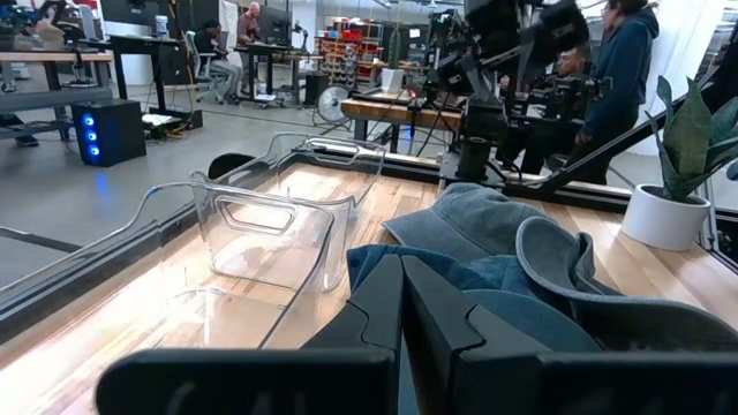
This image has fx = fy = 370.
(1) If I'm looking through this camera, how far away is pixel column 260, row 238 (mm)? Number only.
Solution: 366
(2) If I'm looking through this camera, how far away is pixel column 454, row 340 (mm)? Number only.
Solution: 62
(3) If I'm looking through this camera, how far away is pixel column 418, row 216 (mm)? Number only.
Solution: 491
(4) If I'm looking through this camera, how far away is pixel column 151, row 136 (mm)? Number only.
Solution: 3820
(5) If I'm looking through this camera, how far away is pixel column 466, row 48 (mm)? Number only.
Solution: 512
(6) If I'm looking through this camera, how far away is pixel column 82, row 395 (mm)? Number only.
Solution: 250
